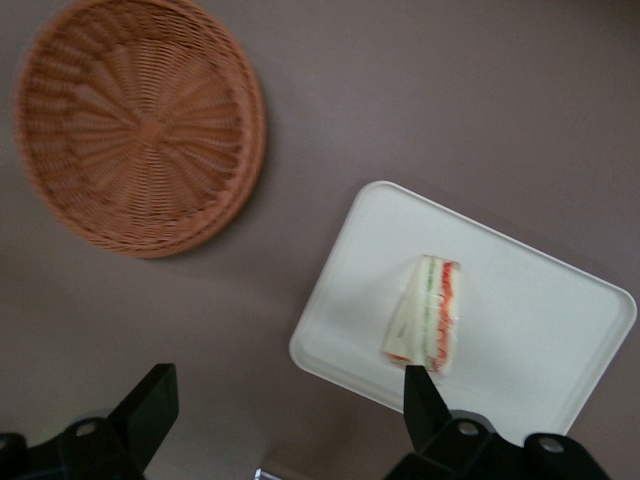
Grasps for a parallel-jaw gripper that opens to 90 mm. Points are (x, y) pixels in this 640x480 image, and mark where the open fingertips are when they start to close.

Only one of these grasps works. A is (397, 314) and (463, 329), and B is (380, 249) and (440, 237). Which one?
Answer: A

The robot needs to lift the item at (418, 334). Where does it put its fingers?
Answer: [[403, 318], [458, 322]]

